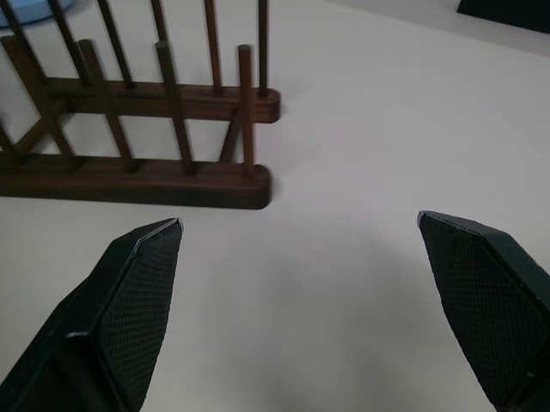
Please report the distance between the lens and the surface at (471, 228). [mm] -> Around 78 mm.
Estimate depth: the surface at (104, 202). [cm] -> Around 21.9 cm.
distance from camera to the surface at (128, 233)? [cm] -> Around 7.9 cm.
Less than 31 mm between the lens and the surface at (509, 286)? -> No.
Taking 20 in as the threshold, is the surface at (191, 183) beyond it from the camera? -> No.
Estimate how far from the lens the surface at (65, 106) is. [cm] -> Around 27.6 cm.
